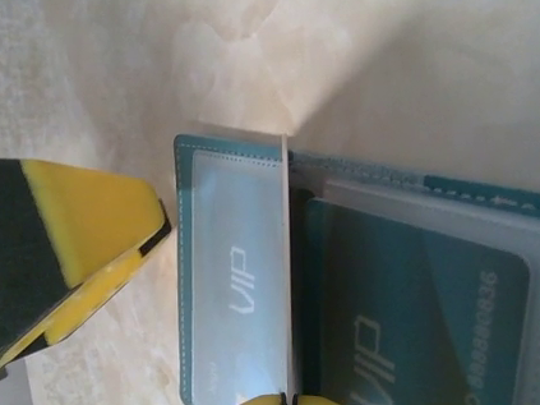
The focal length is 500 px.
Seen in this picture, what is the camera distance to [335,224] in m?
0.107

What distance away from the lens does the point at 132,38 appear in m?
0.209

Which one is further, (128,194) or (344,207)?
(128,194)

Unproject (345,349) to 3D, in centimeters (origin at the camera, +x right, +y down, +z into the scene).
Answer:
(1.7, 3.2, 10.9)

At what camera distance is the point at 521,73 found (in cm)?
8.5

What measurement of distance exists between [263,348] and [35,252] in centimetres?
6.7

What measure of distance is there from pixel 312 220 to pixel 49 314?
7.3 cm

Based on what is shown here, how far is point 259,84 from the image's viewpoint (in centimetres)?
14.5

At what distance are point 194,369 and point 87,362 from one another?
185mm

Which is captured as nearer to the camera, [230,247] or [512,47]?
[512,47]

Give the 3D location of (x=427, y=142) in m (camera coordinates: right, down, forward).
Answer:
(0.032, -0.012, 0.102)

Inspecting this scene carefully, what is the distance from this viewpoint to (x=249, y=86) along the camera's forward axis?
0.149m

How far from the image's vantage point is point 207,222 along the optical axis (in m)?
0.164

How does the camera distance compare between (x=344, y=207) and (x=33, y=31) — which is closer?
(x=344, y=207)

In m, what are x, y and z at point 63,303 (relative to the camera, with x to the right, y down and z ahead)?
(-0.056, 0.027, 0.136)

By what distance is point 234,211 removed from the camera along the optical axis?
15.1cm

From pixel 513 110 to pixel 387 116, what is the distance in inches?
1.12

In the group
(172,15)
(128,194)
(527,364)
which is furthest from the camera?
(172,15)

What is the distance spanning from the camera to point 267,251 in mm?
139

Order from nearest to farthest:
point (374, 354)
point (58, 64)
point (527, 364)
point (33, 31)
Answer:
point (527, 364) < point (374, 354) < point (58, 64) < point (33, 31)

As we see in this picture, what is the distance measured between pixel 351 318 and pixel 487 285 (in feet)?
0.114

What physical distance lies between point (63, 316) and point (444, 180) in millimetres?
135

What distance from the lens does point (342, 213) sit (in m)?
0.104
